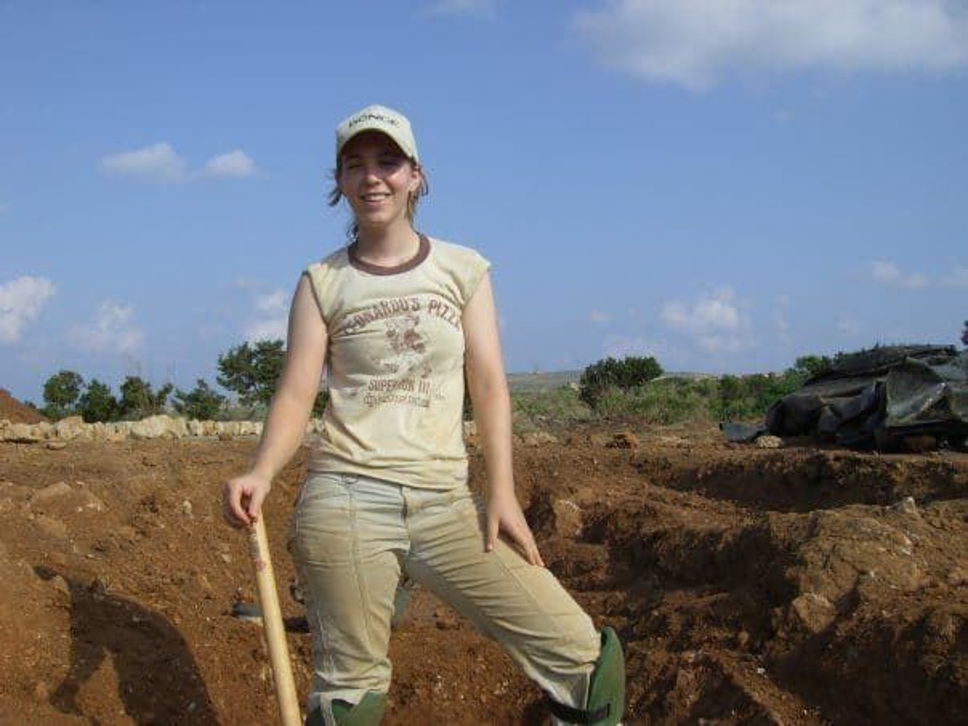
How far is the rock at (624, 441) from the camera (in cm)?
900.0
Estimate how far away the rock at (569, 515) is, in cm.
674.2
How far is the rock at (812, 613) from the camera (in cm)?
407.4
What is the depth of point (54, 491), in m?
6.27
